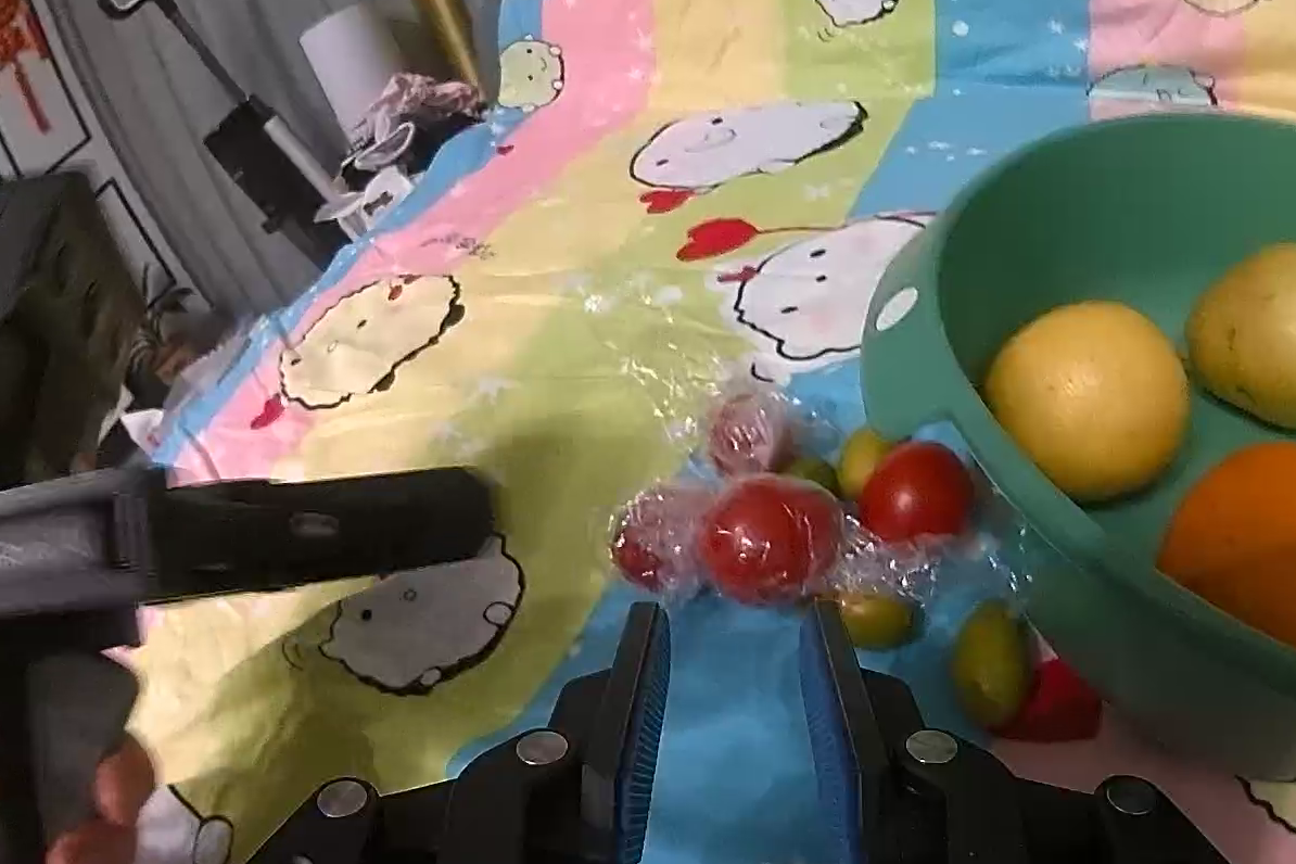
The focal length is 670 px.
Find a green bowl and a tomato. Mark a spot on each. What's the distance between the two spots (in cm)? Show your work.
Green bowl: at (1127, 193), depth: about 17.9 cm
Tomato: at (915, 492), depth: about 16.1 cm
Offset across the image: about 12.6 cm
Depth offset = 17.9 - 16.1 = 1.8 cm
Distance = sqrt(offset across the image^2 + depth offset^2) = sqrt(12.6^2 + 1.8^2) = 12.7 cm
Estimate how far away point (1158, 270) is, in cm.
19.1
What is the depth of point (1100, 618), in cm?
9.4
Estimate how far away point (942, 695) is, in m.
0.146
